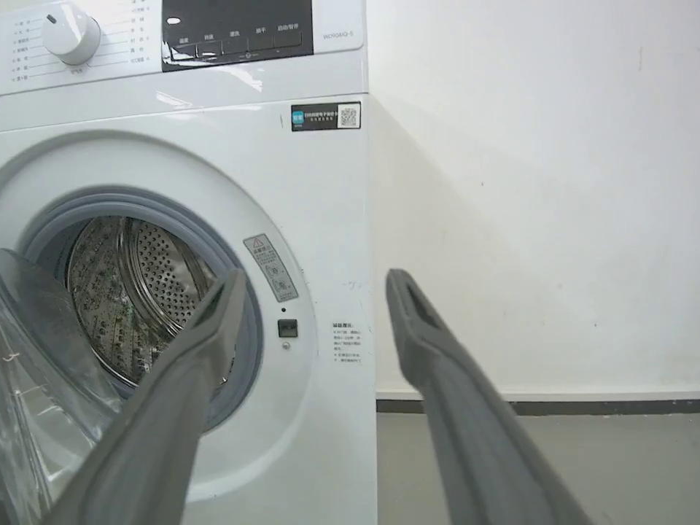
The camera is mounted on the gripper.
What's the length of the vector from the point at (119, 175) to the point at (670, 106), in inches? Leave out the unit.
41.5

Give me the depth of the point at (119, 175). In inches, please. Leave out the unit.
14.6

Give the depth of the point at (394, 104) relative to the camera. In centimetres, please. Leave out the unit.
80.6

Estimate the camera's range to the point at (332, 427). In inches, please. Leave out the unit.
16.6

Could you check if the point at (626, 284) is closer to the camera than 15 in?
No

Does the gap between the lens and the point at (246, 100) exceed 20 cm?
Yes

